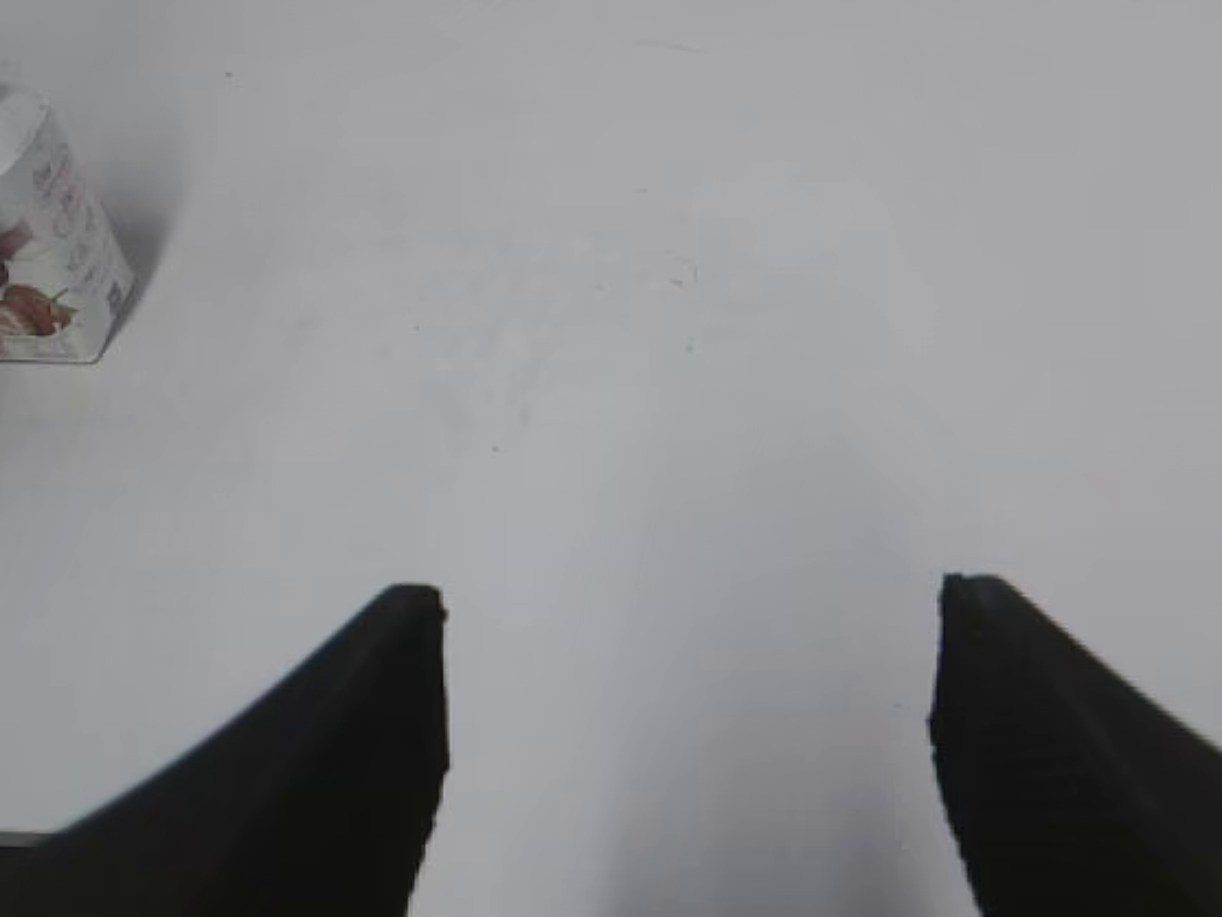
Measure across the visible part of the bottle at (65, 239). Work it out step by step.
Physical size ≈ 8.8 cm
Edges: (65, 139), (65, 363)
Size in the image = 363 - 139 = 224 px
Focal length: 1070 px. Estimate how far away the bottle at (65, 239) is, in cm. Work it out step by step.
Distance = focal length * physical size / size in the image = 1070 * 8.8 / 224 = 42.0 cm
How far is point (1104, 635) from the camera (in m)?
0.38
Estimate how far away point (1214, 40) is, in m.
0.60
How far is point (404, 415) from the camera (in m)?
0.43
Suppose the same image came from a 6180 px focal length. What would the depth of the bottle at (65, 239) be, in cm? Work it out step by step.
Distance = focal length * physical size / size in the image = 6180 * 8.8 / 224 = 242.8 cm
